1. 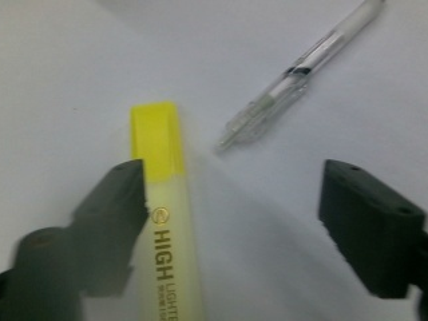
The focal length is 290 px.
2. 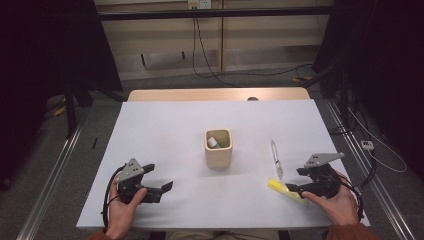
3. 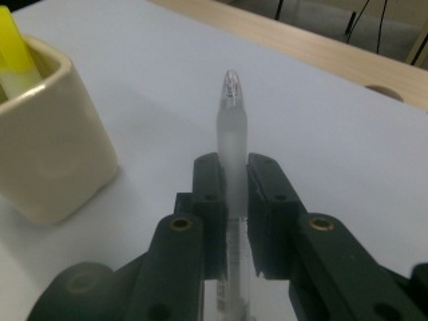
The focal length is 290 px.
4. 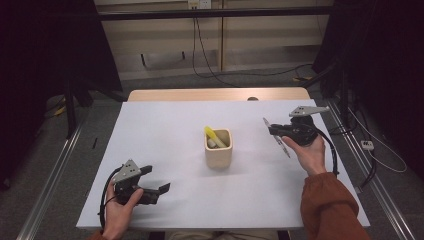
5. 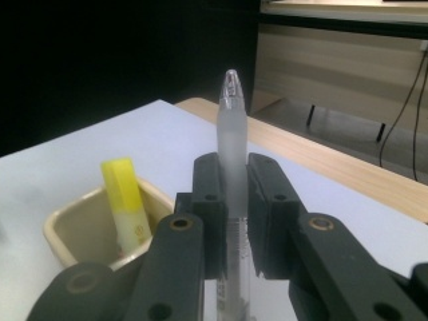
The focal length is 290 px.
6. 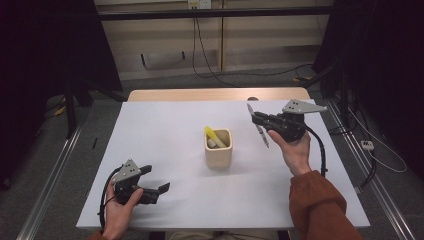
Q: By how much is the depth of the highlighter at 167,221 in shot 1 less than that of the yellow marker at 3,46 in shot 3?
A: 2.3 inches
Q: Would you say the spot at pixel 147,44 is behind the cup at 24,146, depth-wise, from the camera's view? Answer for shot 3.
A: yes
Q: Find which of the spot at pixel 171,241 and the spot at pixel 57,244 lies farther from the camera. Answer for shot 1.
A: the spot at pixel 171,241
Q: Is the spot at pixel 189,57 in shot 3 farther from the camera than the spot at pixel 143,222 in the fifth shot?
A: yes
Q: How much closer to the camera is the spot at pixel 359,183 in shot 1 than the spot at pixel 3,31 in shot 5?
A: 23.6 inches
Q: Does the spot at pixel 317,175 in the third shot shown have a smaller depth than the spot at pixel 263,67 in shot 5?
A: yes
